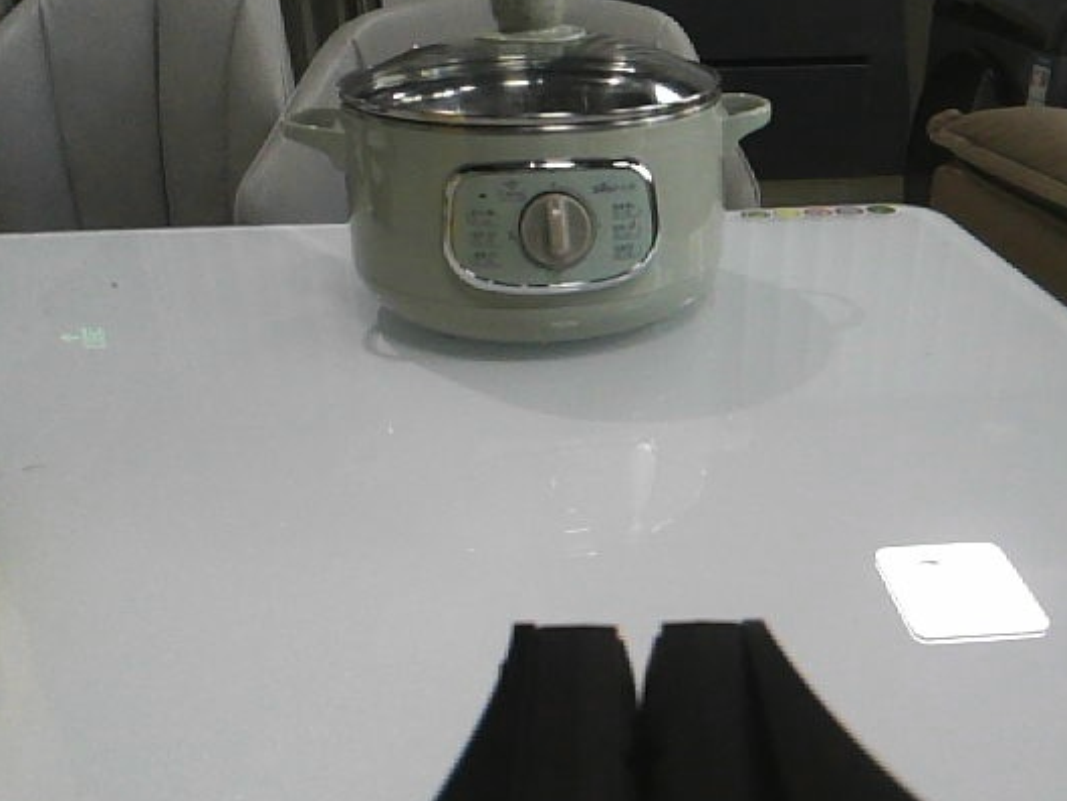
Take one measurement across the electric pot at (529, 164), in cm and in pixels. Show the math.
True span ≈ 25.5 cm
Edge pixels: (367, 281), (713, 73)
Span in pixels = √((713 − 367)² + (281 − 73)²) = 404 px
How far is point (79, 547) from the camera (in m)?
0.433
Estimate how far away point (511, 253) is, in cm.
55.0
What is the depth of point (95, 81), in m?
1.329
